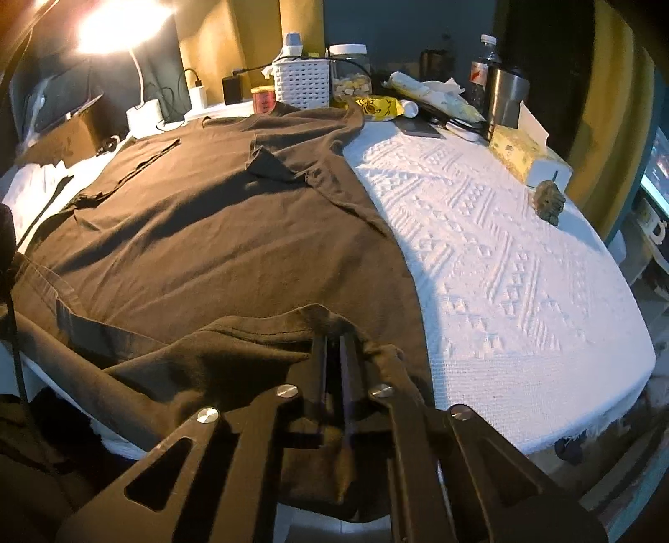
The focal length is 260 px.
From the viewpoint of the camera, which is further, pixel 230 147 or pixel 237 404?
pixel 230 147

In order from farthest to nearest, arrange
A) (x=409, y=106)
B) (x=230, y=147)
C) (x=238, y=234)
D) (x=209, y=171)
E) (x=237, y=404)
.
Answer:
(x=409, y=106) > (x=230, y=147) > (x=209, y=171) > (x=238, y=234) > (x=237, y=404)

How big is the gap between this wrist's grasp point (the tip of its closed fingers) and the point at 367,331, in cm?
2.1

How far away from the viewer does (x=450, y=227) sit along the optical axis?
20.2 cm

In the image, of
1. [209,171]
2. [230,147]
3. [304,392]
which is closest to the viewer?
[304,392]

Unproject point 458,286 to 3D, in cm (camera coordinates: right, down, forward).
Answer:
(8.6, 1.1, 16.1)

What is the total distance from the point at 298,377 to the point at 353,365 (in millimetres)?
21

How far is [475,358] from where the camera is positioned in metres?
0.13

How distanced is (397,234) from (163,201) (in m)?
0.22

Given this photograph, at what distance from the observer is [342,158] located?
0.26 meters

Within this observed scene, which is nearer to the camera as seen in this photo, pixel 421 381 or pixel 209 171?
pixel 421 381

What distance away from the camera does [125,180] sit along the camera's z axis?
0.28 meters

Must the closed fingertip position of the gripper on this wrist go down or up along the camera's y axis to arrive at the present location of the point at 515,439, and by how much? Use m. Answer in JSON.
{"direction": "down", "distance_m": 0.055}

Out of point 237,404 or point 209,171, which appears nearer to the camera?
point 237,404

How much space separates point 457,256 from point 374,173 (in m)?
0.13

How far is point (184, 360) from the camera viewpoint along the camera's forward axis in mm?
112

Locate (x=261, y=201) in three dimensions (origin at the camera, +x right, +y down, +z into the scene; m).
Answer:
(-0.064, -0.063, 0.223)

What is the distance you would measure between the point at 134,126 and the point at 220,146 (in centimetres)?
39.0

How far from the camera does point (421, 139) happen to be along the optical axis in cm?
34.7

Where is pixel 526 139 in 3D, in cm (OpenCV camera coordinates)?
(29.0, -19.6, 26.4)

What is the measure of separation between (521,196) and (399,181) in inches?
6.60

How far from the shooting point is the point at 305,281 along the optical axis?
0.16m

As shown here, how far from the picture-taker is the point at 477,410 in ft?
0.35

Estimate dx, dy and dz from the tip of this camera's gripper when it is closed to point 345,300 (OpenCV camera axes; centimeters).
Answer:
(0.7, -1.9, 2.4)

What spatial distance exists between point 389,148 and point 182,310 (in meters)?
0.30

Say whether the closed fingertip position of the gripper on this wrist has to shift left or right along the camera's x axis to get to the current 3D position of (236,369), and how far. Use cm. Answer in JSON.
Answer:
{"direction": "left", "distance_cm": 4.8}

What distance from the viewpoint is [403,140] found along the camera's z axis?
1.108 feet
